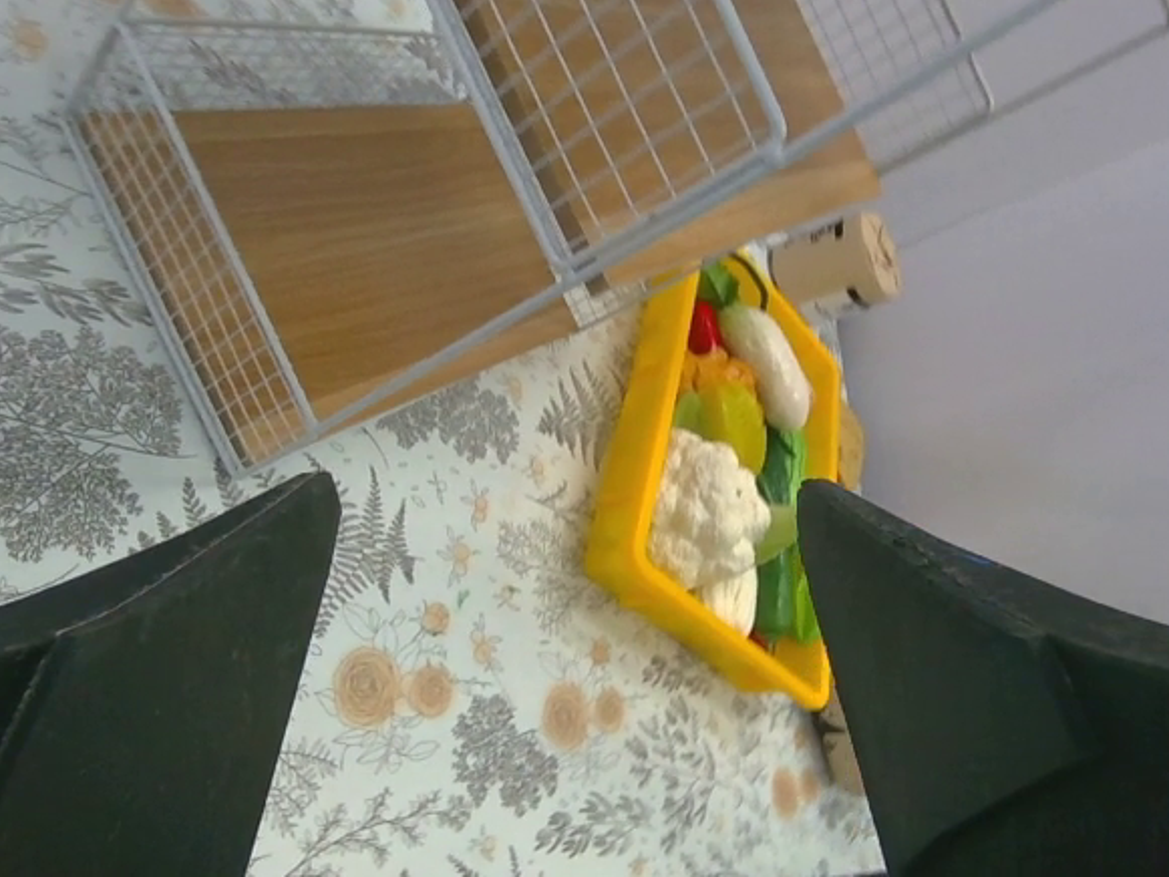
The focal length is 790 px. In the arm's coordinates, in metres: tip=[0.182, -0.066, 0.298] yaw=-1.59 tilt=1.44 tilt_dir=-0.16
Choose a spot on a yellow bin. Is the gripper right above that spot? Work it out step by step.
Yellow bin: at (616, 560)
Going straight down, the gripper lands at: (62, 667)
Offset right in the picture ~ 0.287 m
Offset up in the picture ~ 0.101 m
Picture right, in the arm's axes = (cos(yaw), sin(yaw)) = (cos(-1.59), sin(-1.59)) = (-0.019, -1.000)
Picture up, in the arm's axes = (-sin(yaw), cos(yaw)) = (1.000, -0.019)
Move = offset right * picture right + offset up * picture up = 0.287 * (-0.019, -1.000) + 0.101 * (1.000, -0.019) = (0.096, -0.289) m
Target = tip + move = (0.182, -0.066) + (0.096, -0.289) = (0.278, -0.355) m
Distance to move = sqrt(0.096**2 + (-0.289)**2) = 0.305 m
Lined up (within 0.02 m)? 0.305 >= 0.02, so no
